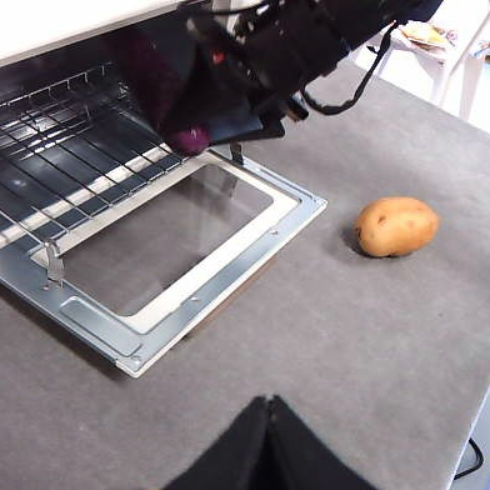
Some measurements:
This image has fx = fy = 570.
### What size is the potato along its longest edge? Use cm.
The maximum extent of the potato is roughly 9.1 centimetres.

### Hey, how wide's the potato? Use cm.
The potato is roughly 6.2 centimetres across.

